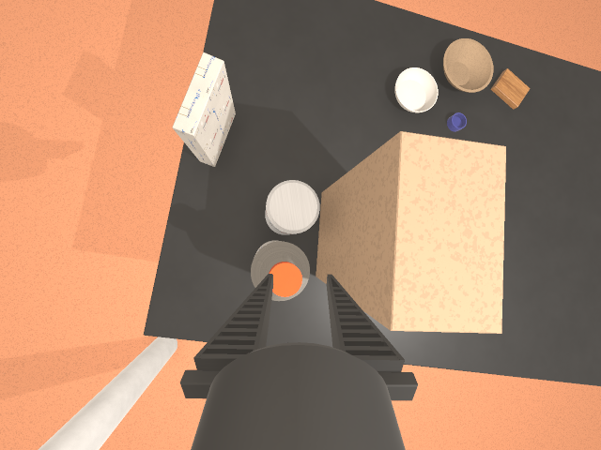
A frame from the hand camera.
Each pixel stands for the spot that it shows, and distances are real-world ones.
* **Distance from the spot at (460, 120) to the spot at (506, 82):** 0.12 m
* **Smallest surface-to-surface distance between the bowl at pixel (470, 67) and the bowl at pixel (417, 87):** 0.02 m
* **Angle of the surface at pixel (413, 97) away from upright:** 90°
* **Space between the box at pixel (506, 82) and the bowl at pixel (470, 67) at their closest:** 0.03 m
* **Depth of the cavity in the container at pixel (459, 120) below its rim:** 0.01 m
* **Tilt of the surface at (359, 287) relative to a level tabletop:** 90°
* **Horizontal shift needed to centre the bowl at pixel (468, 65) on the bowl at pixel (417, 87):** 0.11 m
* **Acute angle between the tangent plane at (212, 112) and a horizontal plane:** 90°
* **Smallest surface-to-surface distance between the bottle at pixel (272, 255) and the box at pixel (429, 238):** 0.04 m
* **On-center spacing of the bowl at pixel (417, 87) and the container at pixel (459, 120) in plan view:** 0.10 m
